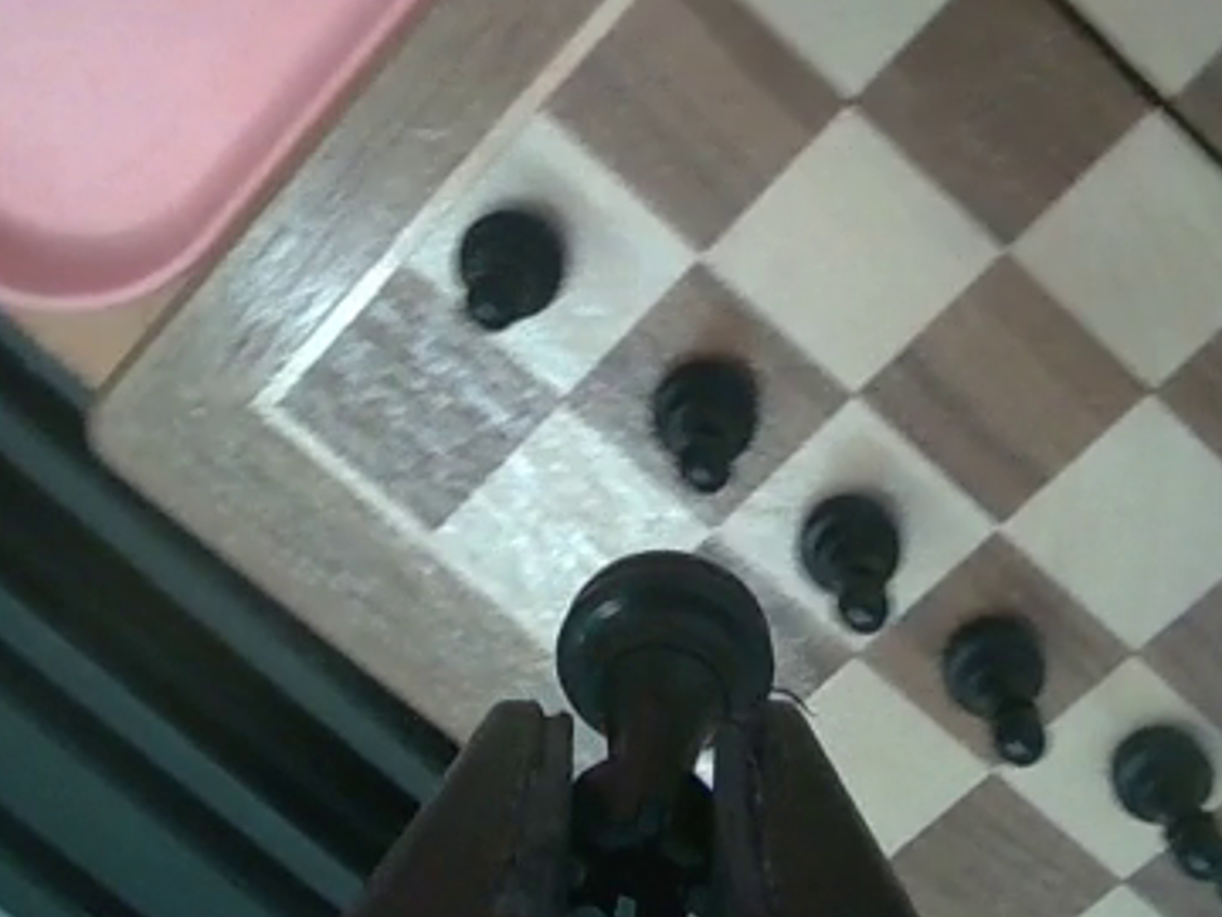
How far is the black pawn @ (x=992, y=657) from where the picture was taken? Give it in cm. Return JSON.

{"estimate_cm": 20}

